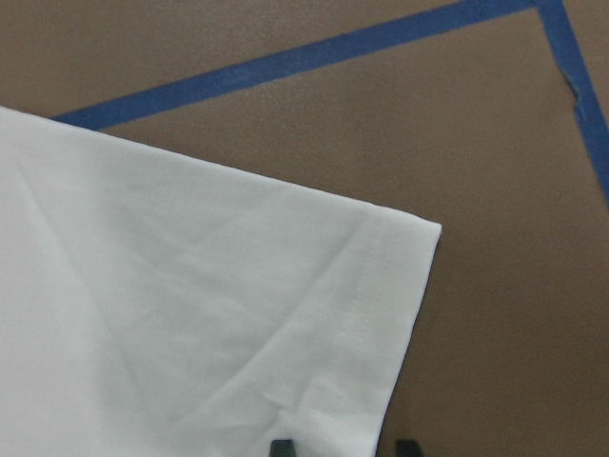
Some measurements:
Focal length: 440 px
1. How far away from the viewer does point column 489, row 367 sit? A rough figure will do. Tell me briefly.
Around 153 mm.
2. Point column 377, row 211 — depth? A rough figure will do. Answer in a sentence.
That's 160 mm.
3. What's the camera's distance to point column 304, row 422? A rough figure will do. Tell me briefly.
Roughly 152 mm from the viewpoint.
4. If I'm looking through this camera, how far away is point column 591, row 119? A rough figure will do. Tell me briefly.
Roughly 161 mm.
